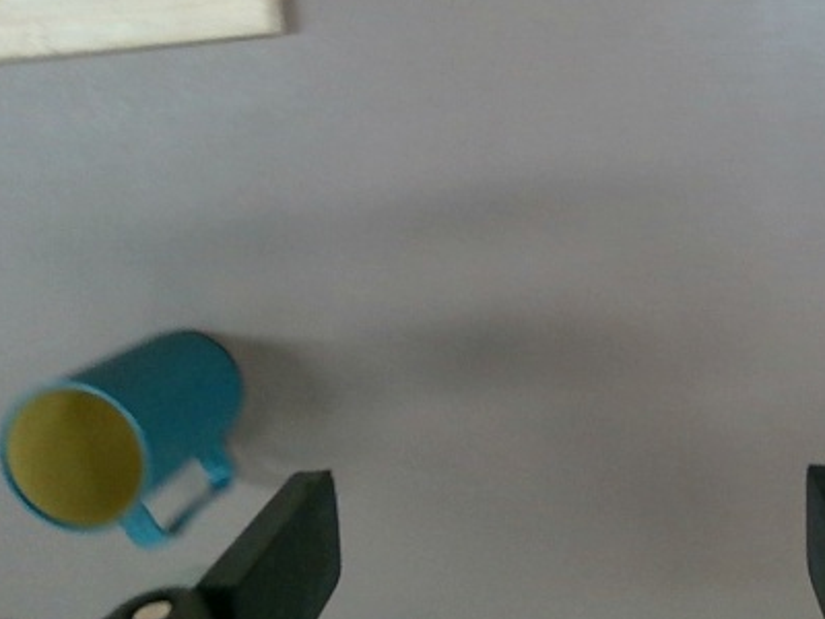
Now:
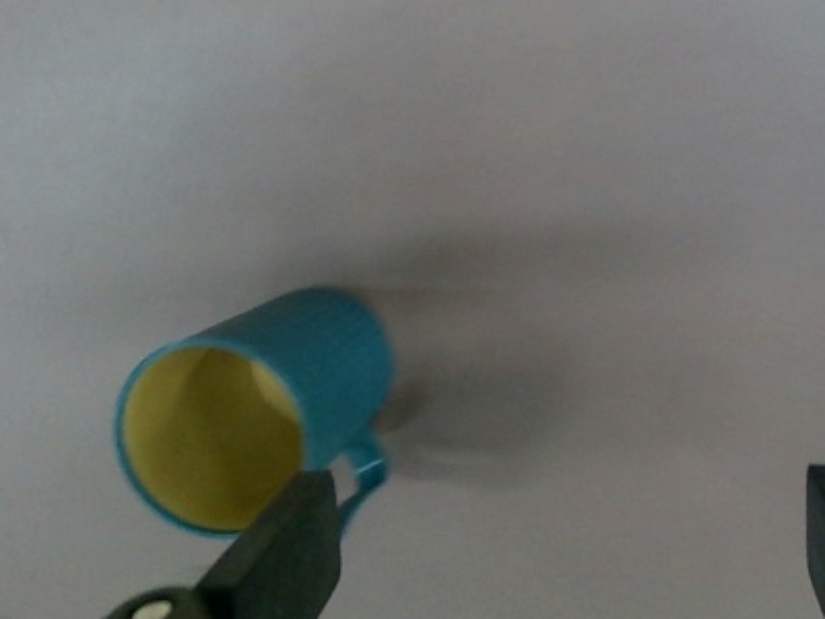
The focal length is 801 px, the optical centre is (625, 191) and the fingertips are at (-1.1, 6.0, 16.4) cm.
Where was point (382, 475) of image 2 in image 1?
[228, 478]
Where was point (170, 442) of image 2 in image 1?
[47, 461]
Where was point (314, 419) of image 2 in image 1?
[154, 444]
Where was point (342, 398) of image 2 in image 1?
[184, 424]
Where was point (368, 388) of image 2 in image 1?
[217, 412]
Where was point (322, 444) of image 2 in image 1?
[162, 461]
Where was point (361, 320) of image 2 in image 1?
[213, 355]
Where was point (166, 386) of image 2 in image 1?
[43, 418]
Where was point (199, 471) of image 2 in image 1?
[72, 483]
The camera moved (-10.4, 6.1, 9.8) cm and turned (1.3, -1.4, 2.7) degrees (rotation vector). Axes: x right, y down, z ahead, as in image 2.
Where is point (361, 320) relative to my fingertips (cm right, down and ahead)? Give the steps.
Match in image 1: (213, 355)
Lens distortion: small
With the camera's turn undone = (213, 355) rotated by (-1.3, 1.4, -2.7) degrees = (244, 391)
Disparity in x = 244 - 361 = -117 px
Pixels from centre = 244 - 625 = -381 px
Depth = (focal length × move right - pixels from centre × move ahead) / disparity = (801 × (-10.4) - (-381) × 9.8) / (-117) = (-8330.4 - (-3733.8)) / (-117) = -4596.6 / (-117) = 39.3 cm
Right of the camera = (x - centre x) × depth / focal length = (361 - 625) × 39.3 / 801 = -13.0 cm
Down from the camera = (y - centre y) × depth / focal length = (320 - 191) × 39.3 / 801 = 6.3 cm
From the fingertips = (right, down, depth) - fingertips = (-13.0, 6.3, 39.3) - (-1.1, 6.0, 16.4) = (-11.9, 0.3, 22.9) cm
Between the fingers? no
